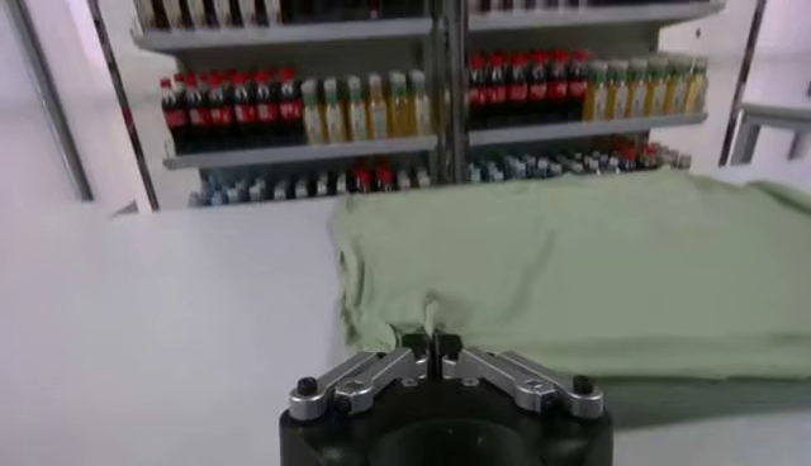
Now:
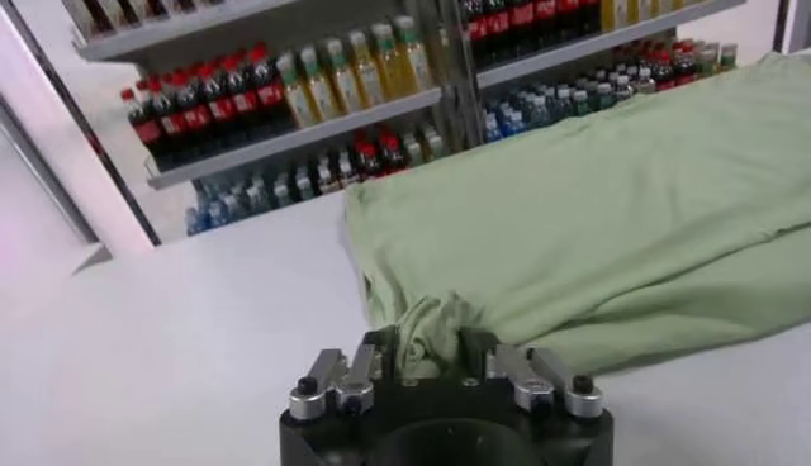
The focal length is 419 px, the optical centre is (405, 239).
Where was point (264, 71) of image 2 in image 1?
[289, 90]
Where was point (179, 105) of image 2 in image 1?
[208, 102]
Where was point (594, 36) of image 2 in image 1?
[575, 123]
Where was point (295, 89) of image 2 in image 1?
[313, 111]
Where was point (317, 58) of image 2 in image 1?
[337, 89]
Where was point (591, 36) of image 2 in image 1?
[572, 122]
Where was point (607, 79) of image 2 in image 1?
[582, 160]
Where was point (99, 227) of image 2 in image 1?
[98, 188]
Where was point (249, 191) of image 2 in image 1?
[250, 189]
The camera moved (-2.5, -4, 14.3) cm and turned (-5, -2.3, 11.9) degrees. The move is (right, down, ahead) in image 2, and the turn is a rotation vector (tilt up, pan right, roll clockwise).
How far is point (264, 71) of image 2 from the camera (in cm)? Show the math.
Same point in image 1: (289, 90)
Lens distortion: small
Corrected for the turn = (289, 90) rotated by (5, 2.3, -11.9) degrees = (271, 76)
Disparity in x = 271 - 264 = 7 px, too small to triangulate
Depth ≈ 116.0 cm
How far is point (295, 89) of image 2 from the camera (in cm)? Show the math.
Same point in image 1: (313, 111)
Lens distortion: small
Corrected for the turn = (313, 111) rotated by (5, 2.3, -11.9) degrees = (299, 92)
Disparity in x = 299 - 295 = 4 px, too small to triangulate
Depth ≈ 118.3 cm
